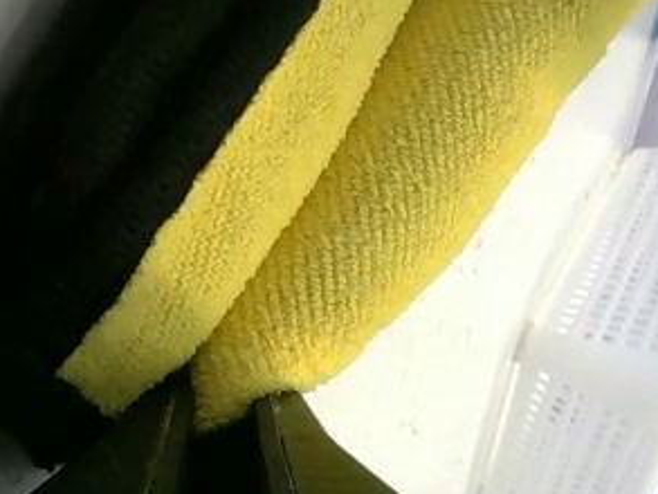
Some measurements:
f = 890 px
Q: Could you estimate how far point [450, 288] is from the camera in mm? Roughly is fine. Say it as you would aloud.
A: three hundred forty-two millimetres
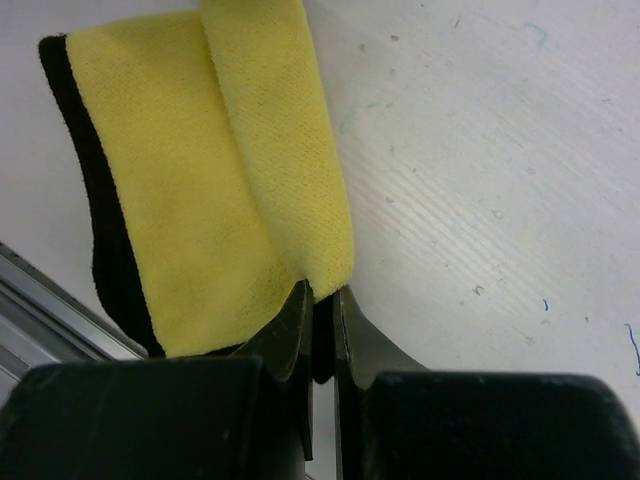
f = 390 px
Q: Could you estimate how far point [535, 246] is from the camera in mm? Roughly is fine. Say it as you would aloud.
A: one hundred seventy-eight millimetres
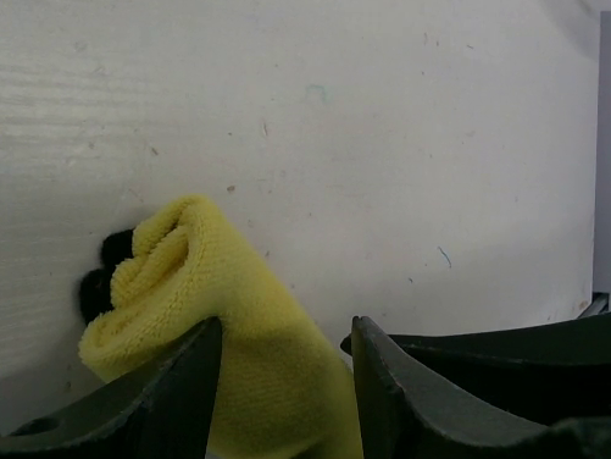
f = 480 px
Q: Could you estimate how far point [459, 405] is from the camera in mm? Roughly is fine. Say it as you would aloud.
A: seventy-nine millimetres
